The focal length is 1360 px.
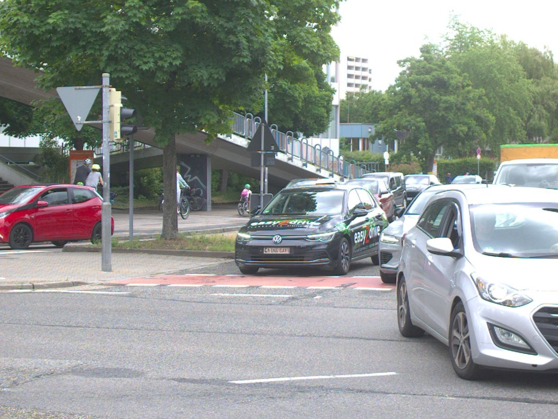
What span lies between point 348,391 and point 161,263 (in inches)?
578

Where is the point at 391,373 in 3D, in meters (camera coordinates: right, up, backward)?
(0.91, -1.32, -10.99)

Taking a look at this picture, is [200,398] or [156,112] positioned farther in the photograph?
[156,112]

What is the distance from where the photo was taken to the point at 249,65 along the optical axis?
2537 centimetres

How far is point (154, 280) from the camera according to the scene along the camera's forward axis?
20.7 m

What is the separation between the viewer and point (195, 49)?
25.4m

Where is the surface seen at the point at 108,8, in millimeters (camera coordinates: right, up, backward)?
(-3667, 4279, -29064)

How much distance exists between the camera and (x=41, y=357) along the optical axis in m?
11.9

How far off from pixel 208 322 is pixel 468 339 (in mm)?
4713

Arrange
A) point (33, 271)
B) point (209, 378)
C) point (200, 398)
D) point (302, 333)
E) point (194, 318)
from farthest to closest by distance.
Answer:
point (33, 271) > point (194, 318) > point (302, 333) > point (209, 378) > point (200, 398)

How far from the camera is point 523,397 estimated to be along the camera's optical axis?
9.87m

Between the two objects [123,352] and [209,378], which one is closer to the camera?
[209,378]

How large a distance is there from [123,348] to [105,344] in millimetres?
371

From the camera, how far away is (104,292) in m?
18.5

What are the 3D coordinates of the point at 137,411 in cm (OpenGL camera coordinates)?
(-94, -134, -905)

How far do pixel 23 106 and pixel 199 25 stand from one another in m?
25.1

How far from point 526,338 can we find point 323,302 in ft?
22.8

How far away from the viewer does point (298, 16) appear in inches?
1099

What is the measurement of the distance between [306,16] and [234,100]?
101 inches

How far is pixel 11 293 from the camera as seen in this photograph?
1844 cm

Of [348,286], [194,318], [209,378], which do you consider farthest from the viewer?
[348,286]

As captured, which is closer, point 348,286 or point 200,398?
point 200,398

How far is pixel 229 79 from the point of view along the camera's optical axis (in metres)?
25.6
